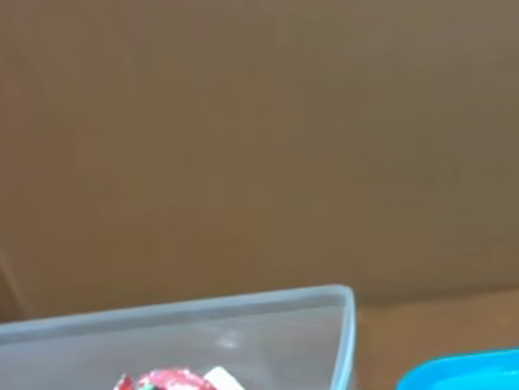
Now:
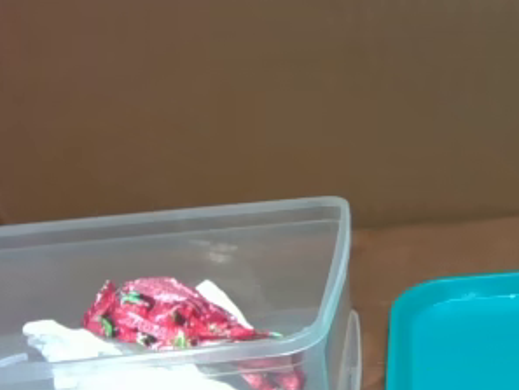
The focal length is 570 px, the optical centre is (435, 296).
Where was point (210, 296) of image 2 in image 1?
[221, 385]
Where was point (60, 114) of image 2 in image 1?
[80, 207]
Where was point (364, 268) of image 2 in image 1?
[369, 347]
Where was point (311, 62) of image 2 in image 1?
[317, 154]
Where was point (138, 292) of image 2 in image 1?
[153, 385]
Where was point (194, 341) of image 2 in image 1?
out of view
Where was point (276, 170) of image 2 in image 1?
[284, 254]
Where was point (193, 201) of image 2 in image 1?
[203, 285]
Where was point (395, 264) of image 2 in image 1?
[399, 343]
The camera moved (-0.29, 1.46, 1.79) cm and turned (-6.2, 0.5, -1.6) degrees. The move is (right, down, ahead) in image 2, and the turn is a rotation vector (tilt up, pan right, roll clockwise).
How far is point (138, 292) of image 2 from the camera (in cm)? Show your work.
Match in image 1: (153, 385)
Lens distortion: small
Corrected for the turn = (153, 385) rotated by (6.2, -0.5, 1.6) degrees = (148, 315)
Disparity in y = 315 − 292 = 23 px
Pixels from centre = 315 − 296 = 19 px
Depth = (focal length × move down − pixels from centre × move ahead) ÷ disparity = (570 × 1.46 − 19 × 1.79) ÷ 23 = (832.2 − 34.01) ÷ 23 = 798.19 ÷ 23 = 34.7 cm
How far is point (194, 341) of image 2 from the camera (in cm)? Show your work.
Match in image 1: out of view, so can't triangulate
Depth ≈ 34.5 cm
